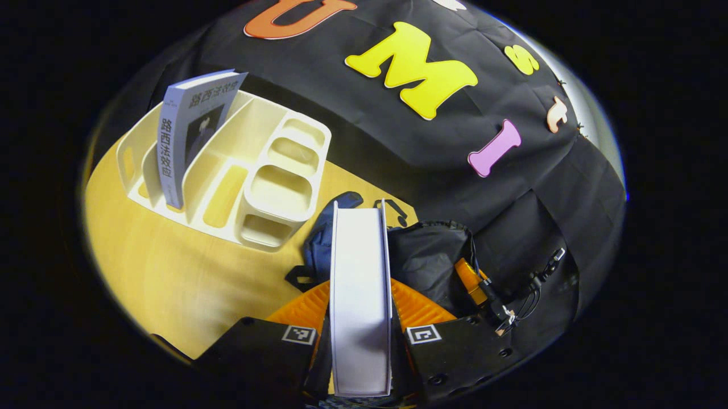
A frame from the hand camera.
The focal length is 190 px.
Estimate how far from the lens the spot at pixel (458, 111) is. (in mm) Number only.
466
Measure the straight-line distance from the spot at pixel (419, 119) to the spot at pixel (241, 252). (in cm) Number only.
62.0
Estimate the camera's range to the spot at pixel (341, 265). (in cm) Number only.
12.1
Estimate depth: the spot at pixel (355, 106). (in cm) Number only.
45.7
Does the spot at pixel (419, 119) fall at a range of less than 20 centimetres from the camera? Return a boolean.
False
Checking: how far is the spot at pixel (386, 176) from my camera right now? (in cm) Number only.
68.5
